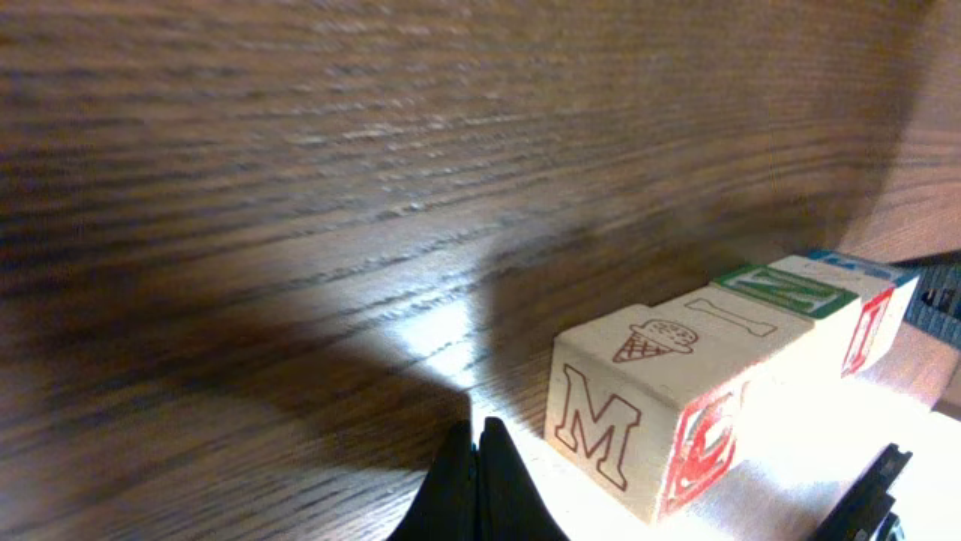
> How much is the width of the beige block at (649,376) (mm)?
40 millimeters
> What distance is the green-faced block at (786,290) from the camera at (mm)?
139 millimeters
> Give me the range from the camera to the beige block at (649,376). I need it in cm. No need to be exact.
9 centimeters
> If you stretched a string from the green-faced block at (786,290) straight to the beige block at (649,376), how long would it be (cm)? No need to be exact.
7 centimeters
